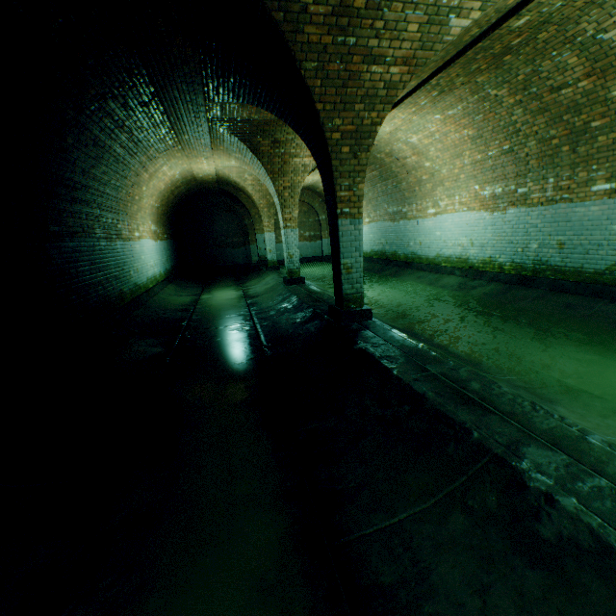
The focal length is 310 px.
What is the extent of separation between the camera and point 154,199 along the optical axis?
11523 mm

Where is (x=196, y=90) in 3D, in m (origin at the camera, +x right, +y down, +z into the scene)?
(-1.99, -3.89, 5.52)

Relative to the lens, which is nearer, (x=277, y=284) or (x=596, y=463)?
(x=596, y=463)

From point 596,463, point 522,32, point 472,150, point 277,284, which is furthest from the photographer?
point 277,284

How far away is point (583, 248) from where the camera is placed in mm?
6148

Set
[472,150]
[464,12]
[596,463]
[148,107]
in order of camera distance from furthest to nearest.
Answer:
[472,150] > [148,107] > [464,12] > [596,463]

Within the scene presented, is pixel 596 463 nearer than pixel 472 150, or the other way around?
pixel 596 463

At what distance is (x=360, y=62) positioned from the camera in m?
4.08

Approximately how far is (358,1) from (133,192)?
7963 mm

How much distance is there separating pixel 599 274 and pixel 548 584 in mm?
6561

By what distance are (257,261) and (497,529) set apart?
18546 mm

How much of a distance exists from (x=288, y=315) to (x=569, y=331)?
5.40 metres

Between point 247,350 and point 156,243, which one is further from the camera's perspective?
point 156,243

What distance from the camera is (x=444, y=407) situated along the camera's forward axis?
2799 millimetres

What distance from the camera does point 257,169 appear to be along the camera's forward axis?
9531 mm

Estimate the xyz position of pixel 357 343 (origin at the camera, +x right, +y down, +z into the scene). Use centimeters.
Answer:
(73, 52, 456)

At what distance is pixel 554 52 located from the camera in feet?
16.5

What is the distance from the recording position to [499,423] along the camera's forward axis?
99.1 inches

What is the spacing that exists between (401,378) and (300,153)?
7579 mm

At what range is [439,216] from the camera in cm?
1007

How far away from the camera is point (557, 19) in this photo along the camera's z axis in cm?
432

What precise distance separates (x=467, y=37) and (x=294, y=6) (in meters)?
2.96

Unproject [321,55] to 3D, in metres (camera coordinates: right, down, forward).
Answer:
(0.18, -3.21, 3.91)
